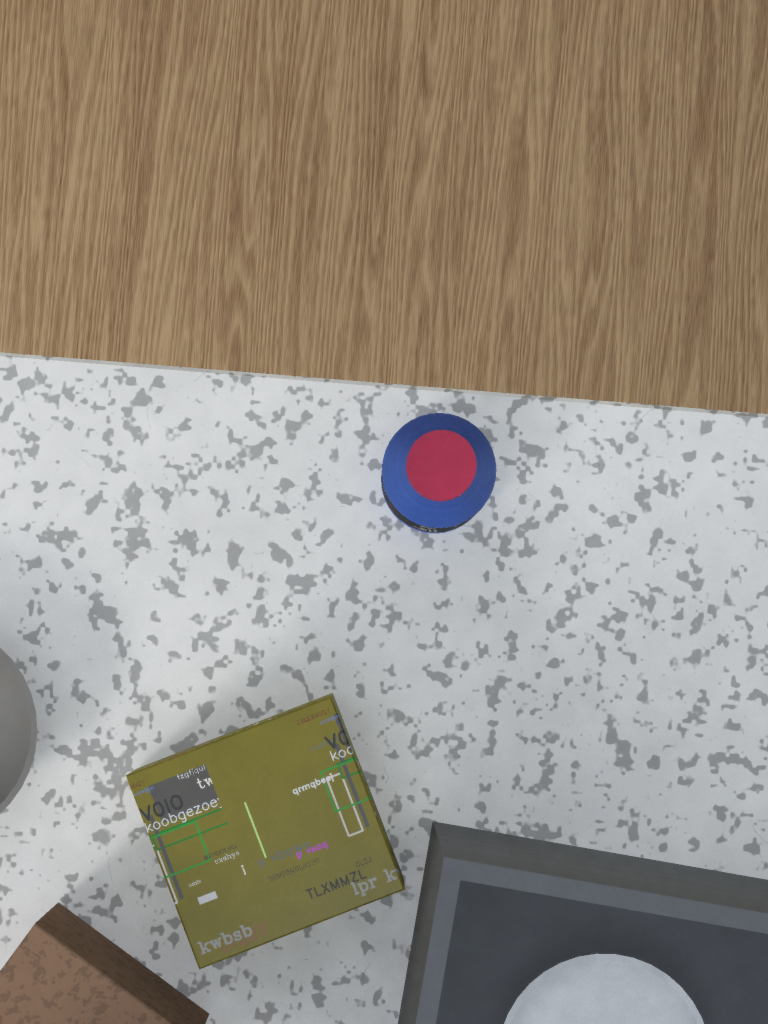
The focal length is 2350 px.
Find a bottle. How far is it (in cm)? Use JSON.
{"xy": [437, 473], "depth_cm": 100.5}
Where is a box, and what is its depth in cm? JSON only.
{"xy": [266, 831], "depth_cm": 105.4}
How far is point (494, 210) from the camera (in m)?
1.76
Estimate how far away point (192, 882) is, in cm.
105.2
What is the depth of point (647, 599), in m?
1.11
